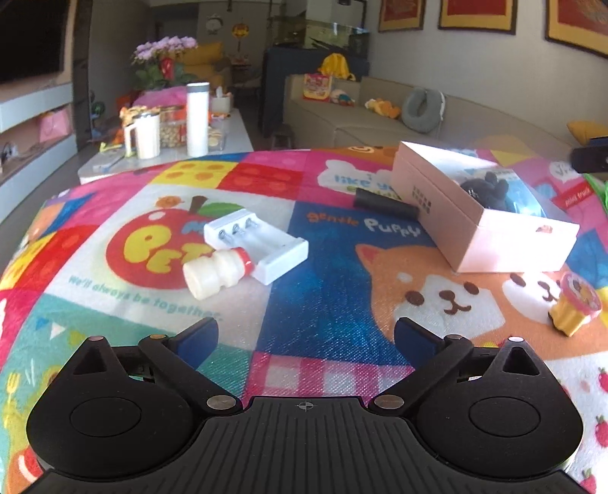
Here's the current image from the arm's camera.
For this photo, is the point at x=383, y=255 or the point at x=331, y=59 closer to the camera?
the point at x=383, y=255

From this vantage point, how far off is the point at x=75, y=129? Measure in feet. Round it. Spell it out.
six feet

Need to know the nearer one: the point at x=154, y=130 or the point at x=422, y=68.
the point at x=154, y=130

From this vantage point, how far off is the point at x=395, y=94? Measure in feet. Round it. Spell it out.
six feet

